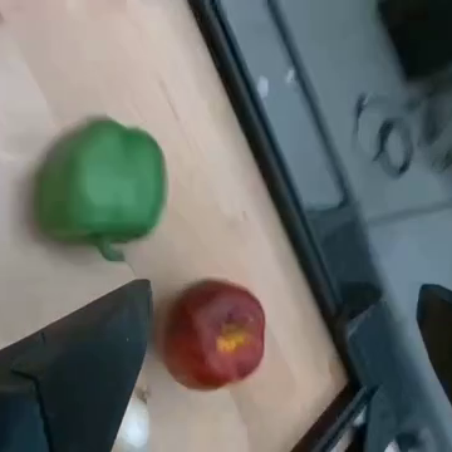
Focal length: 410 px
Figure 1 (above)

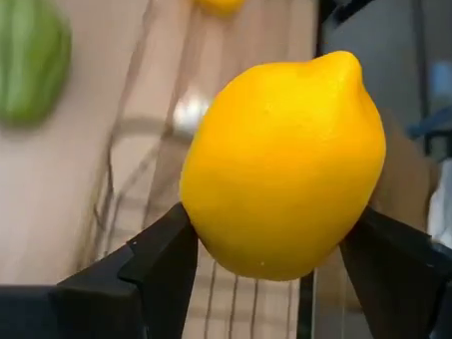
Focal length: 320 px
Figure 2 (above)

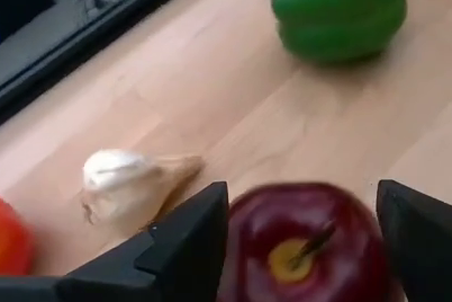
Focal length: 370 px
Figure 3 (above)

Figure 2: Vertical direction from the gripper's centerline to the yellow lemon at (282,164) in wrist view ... up
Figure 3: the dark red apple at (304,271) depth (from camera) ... 109 mm
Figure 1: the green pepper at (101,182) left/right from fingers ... 98 mm to the left
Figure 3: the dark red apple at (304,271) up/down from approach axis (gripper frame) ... 19 mm down
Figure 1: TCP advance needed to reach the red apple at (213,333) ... 125 mm
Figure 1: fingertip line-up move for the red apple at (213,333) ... 35 mm to the left, then 99 mm down
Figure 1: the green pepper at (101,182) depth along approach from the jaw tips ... 133 mm
